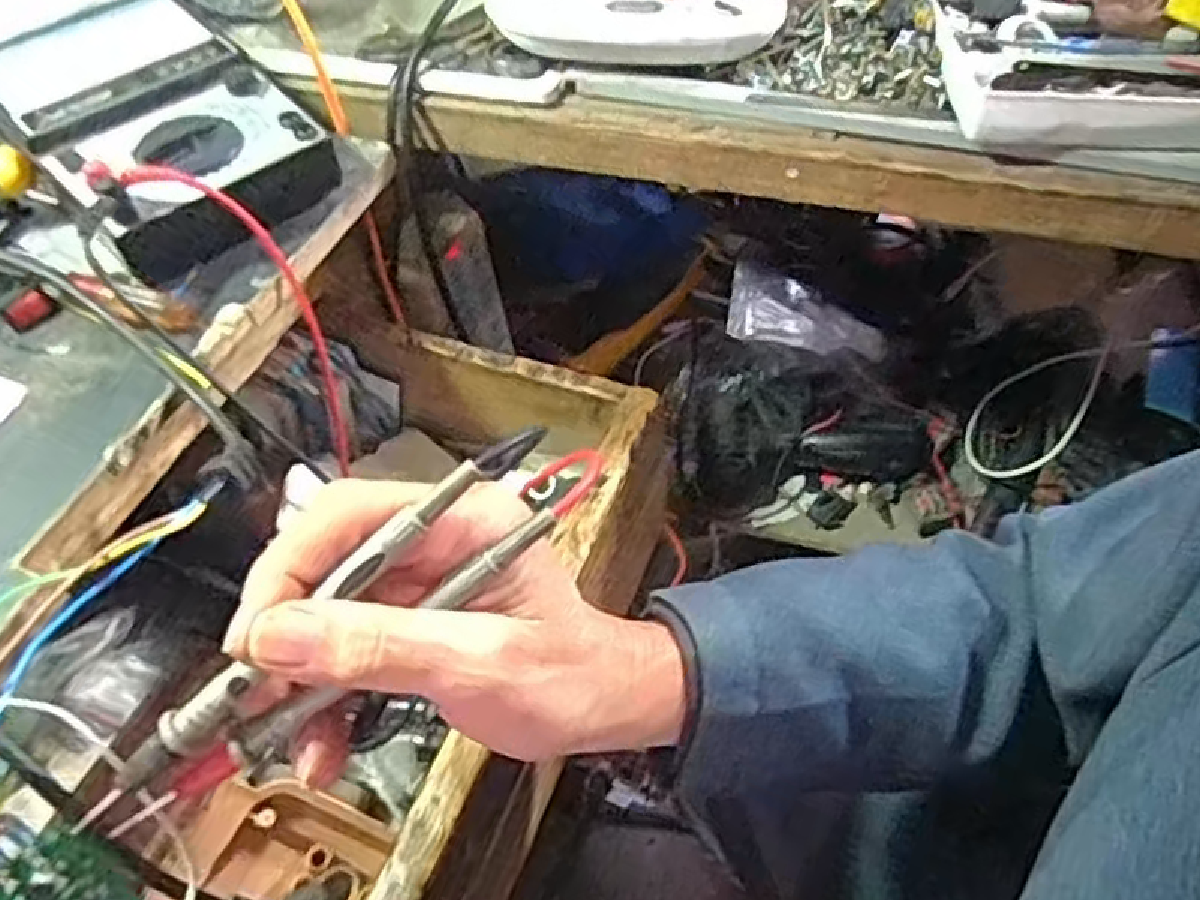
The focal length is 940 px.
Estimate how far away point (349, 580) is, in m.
0.266
